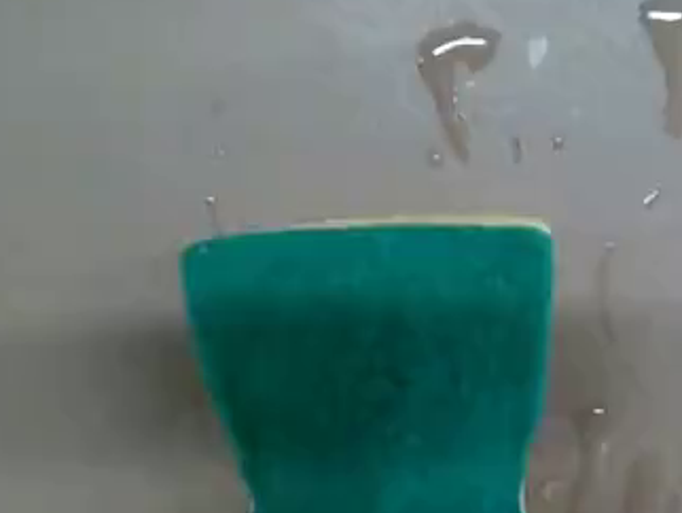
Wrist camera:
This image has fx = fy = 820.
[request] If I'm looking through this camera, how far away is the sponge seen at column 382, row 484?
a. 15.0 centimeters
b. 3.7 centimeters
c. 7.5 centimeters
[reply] a.
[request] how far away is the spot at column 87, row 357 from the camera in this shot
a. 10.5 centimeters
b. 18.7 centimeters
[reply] b.
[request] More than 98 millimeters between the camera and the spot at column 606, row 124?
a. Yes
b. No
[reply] a.
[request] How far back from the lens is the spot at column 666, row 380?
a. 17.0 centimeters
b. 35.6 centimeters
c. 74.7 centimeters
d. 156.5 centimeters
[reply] a.
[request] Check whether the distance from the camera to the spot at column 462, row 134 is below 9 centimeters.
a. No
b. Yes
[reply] a.
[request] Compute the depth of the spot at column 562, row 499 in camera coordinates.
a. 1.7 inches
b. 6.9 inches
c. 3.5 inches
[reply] b.
